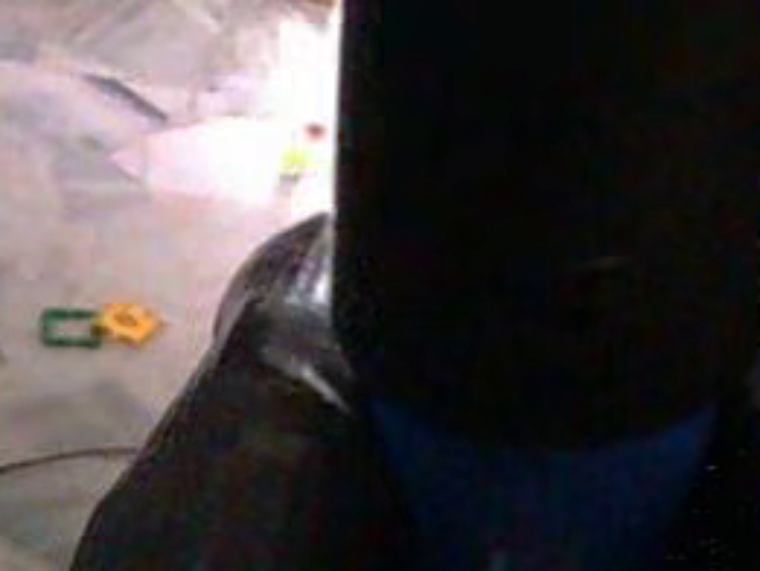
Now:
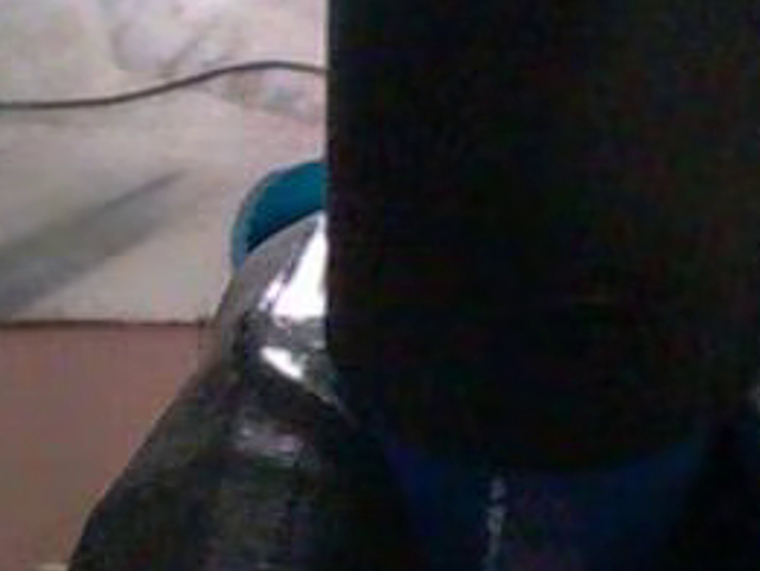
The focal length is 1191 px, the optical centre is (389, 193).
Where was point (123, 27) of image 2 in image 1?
hidden
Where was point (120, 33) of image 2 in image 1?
hidden
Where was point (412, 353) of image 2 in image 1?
on the gripper
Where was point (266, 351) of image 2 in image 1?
on the gripper
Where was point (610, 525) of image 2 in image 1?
on the gripper
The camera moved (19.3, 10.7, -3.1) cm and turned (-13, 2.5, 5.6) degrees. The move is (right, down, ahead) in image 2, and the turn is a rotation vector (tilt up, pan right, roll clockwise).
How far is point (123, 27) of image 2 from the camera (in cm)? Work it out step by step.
Same point in image 1: hidden, so can't triangulate
Depth: about 148.9 cm
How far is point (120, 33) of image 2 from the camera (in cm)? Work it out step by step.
Same point in image 1: hidden, so can't triangulate
Depth: about 147.7 cm
